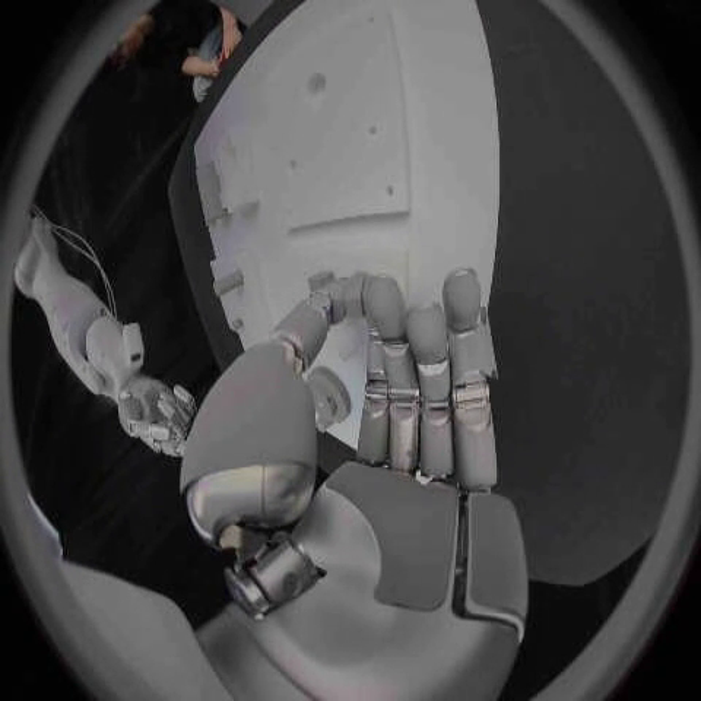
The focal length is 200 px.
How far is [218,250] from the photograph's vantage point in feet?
0.85

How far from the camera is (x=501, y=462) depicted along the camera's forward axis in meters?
0.15

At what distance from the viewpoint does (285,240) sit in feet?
0.57

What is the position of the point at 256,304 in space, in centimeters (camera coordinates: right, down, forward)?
(-12.9, -4.7, 24.2)

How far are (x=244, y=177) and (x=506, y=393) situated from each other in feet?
0.93

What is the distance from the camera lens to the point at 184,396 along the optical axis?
235 millimetres

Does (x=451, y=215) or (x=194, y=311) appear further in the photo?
(x=194, y=311)

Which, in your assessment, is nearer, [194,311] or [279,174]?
[279,174]

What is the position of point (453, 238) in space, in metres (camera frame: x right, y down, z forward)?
(0.058, -0.052, 0.105)

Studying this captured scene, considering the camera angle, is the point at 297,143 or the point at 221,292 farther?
the point at 221,292

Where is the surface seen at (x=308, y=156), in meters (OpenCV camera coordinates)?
(-0.034, -0.112, 0.119)

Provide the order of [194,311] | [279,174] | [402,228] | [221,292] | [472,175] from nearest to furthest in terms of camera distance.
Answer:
[472,175] < [402,228] < [279,174] < [221,292] < [194,311]

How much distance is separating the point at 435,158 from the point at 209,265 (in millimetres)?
409

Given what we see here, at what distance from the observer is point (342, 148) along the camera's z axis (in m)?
0.10

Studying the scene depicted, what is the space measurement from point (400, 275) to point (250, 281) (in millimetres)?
187

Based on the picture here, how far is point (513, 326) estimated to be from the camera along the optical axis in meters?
0.11

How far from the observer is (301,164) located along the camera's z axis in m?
0.12

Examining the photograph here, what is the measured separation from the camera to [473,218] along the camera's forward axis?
0.09 metres

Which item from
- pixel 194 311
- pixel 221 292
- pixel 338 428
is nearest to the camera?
pixel 221 292

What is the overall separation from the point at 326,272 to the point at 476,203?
0.11 metres

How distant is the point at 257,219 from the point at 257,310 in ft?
0.32

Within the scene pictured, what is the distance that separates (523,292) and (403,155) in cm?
9.6

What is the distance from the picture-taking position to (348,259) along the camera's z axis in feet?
0.47
